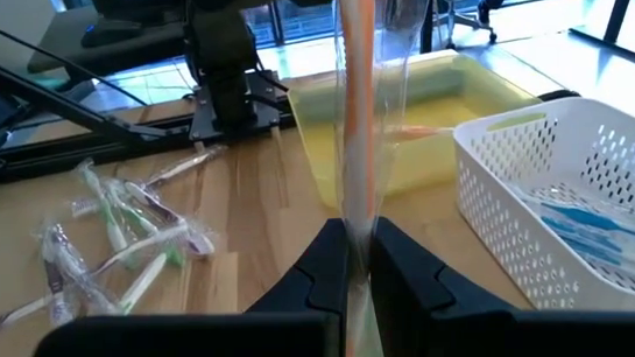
The camera sees the spot at pixel [226, 160] at a depth of four hundred ninety-six millimetres.
Along the camera's viewing axis, the spot at pixel [594, 174] is three hundred forty-eight millimetres out.
The spot at pixel [479, 147] sits three hundred forty-five millimetres from the camera.
The segment joining the spot at pixel [480, 48] and the spot at pixel [479, 147] has a length of two thousand eight hundred eighty-eight millimetres.
The spot at pixel [480, 48] sits two thousand eight hundred thirty-one millimetres from the camera.
The distance from the camera to the spot at pixel [295, 43] is three thousand three hundred eighty-five millimetres.
